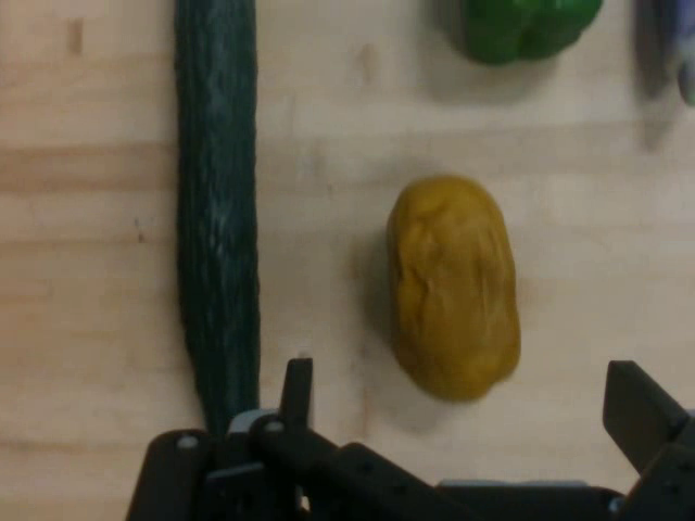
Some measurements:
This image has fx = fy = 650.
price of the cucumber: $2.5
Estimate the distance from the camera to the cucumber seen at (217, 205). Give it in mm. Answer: 281 mm or so.
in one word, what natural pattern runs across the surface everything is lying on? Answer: grain
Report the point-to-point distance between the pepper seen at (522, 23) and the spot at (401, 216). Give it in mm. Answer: roughly 97 mm
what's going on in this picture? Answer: a black gripper is over a light wooden surface with a cucumber, a yellow-brown potato, part of a green pepper and a purplish thing at the edge.
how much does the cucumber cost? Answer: the cucumber costs $2.5.
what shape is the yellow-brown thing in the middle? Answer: a rounded oblong
